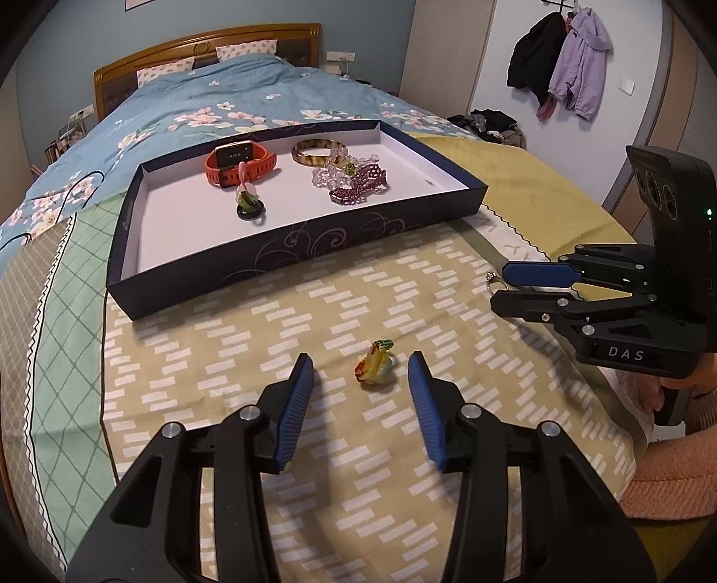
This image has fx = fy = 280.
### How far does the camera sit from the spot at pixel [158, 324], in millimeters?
Around 128 mm.

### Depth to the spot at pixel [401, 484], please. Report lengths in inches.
Looks like 3.8 in.

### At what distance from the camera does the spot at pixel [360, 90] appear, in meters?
It's about 0.998 m away.

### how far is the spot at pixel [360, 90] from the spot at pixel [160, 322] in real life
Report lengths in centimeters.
Somewhere around 125.7 cm.

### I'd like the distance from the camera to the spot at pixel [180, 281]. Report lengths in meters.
0.131 m from the camera.

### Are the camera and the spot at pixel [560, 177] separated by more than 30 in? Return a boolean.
False

